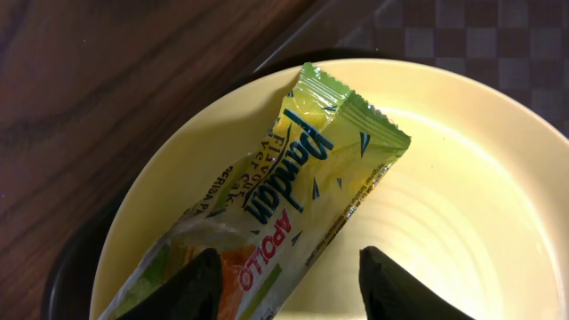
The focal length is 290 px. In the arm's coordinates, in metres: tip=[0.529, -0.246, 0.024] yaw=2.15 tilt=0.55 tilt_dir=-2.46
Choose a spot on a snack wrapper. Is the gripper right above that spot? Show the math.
Snack wrapper: at (271, 213)
Where the gripper would land: (284, 261)
Error right in the image ≈ -0.005 m
Error up in the image ≈ 0.015 m
Image right, in the arm's axes = (cos(yaw), sin(yaw)) = (cos(2.15), sin(2.15)) = (-0.547, 0.837)
Image up, in the arm's axes = (-sin(yaw), cos(yaw)) = (-0.837, -0.547)
Move = error right × image right + error up × image up = -0.005 × (-0.547, 0.837) + 0.015 × (-0.837, -0.547) = (-0.010, -0.012) m
Target = tip + move = (0.529, -0.246) + (-0.010, -0.012) = (0.519, -0.258) m
Length of the move = √((-0.010)² + (-0.012)²) = 0.016 m
Lined up (within 0.02 m)? 0.016 < 0.02, so yes
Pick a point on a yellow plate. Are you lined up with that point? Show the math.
Yellow plate: at (463, 213)
Where the gripper would land: (284, 261)
Error right in the image ≈ 0.068 m
Error up in the image ≈ 0.016 m
Image right, in the arm's axes = (cos(yaw), sin(yaw)) = (cos(2.15), sin(2.15)) = (-0.547, 0.837)
Image up, in the arm's axes = (-sin(yaw), cos(yaw)) = (-0.837, -0.547)
Move = error right × image right + error up × image up = 0.068 × (-0.547, 0.837) + 0.016 × (-0.837, -0.547) = (-0.051, 0.048) m
Target = tip + move = (0.529, -0.246) + (-0.051, 0.048) = (0.478, -0.198) m
Length of the move = √((-0.051)² + 0.048²) = 0.070 m
Lined up (within 0.02 m)? 0.070 ≥ 0.02, so no
